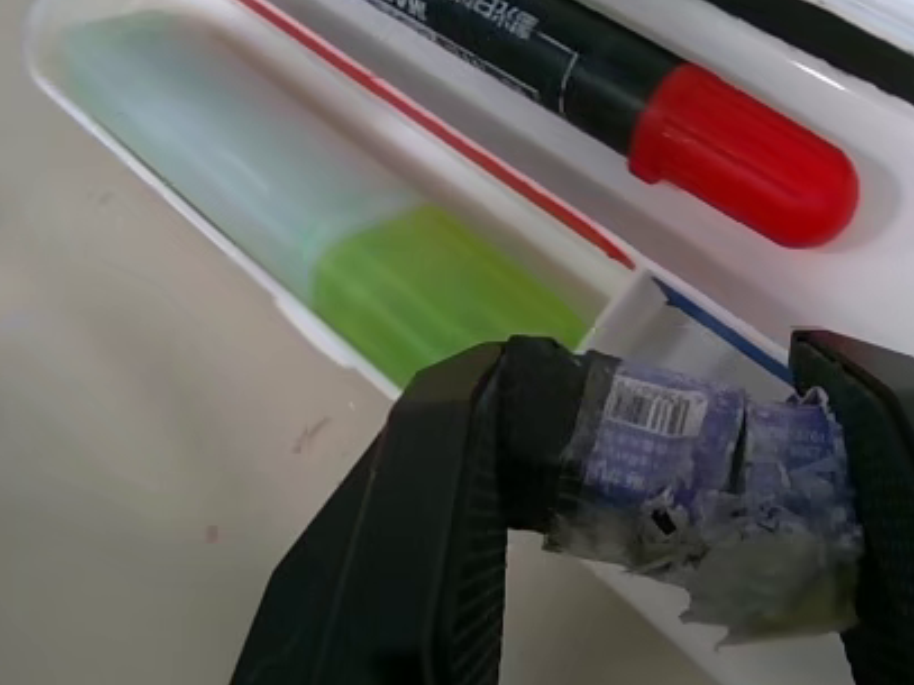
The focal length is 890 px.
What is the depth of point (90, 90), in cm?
15.9
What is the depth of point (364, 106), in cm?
16.7
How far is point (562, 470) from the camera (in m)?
0.08
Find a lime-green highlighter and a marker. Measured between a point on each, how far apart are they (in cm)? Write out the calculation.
Lime-green highlighter: pixel (382, 263), depth ≈ 13.4 cm
Marker: pixel (681, 124), depth ≈ 13.2 cm
Offset in the image plane ≈ 4.9 cm
Depth offset = 13.4 - 13.2 = 0.2 cm
Distance = √(offset in the image plane² + depth offset²) = √(4.9² + 0.2²) = 4.9 cm
